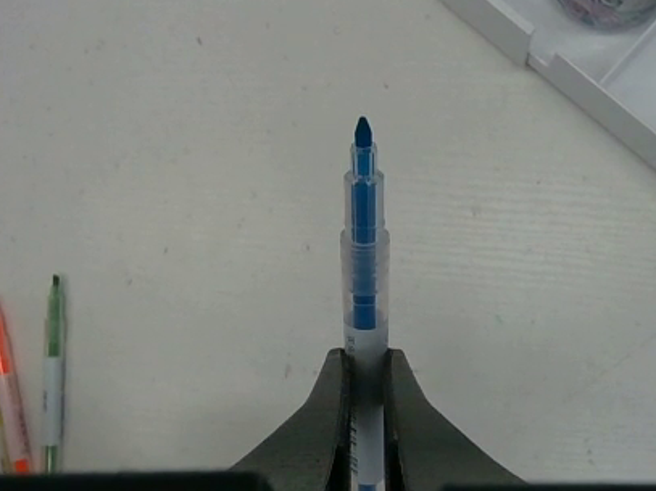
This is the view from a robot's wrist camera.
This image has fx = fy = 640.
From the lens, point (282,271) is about 335 millimeters away.
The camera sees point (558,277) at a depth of 303 millimeters.
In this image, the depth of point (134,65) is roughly 363 millimeters.
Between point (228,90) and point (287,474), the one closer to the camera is point (287,474).
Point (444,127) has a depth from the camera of 322 millimeters.
